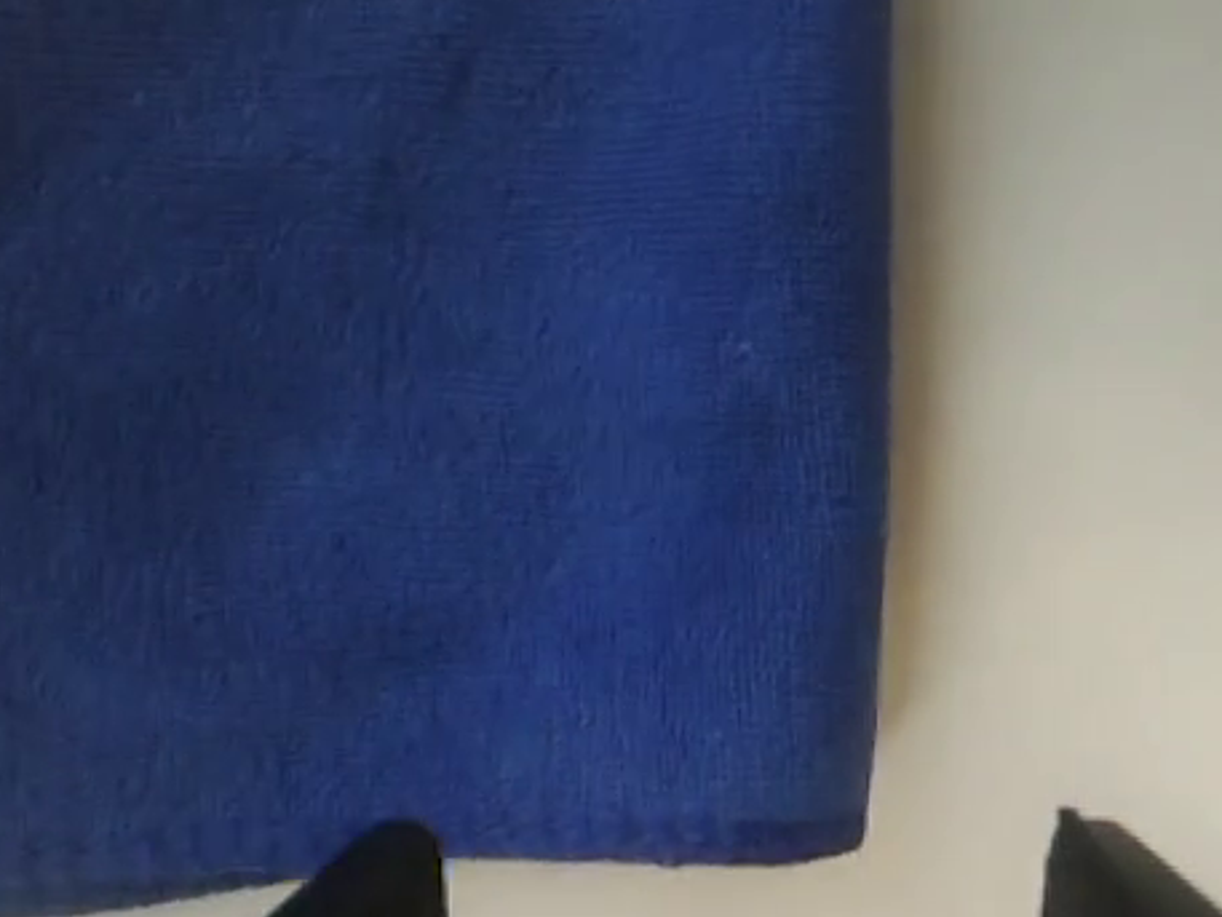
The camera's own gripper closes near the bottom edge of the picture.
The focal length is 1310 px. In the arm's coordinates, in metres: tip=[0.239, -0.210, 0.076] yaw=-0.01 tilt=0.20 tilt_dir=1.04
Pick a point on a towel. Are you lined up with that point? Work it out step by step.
Towel: pixel (386, 356)
Spot straight below the gripper: (702, 735)
Offset right in the picture ~ -0.038 m
Offset up in the picture ~ 0.048 m
Picture right, in the arm's axes = (cos(yaw), sin(yaw)) = (cos(-0.01), sin(-0.01)) = (1.000, -0.010)
Picture up, in the arm's axes = (-sin(yaw), cos(yaw)) = (0.010, 1.000)
Move = offset right * picture right + offset up * picture up = -0.038 * (1.000, -0.010) + 0.048 * (0.010, 1.000) = (-0.038, 0.048) m
Goal = tip + move = (0.239, -0.210) + (-0.038, 0.048) = (0.201, -0.162) m
Distance to move = sqrt((-0.038)**2 + 0.048**2) = 0.061 m
Lined up (within 0.02 m)? 0.061 >= 0.02, so no
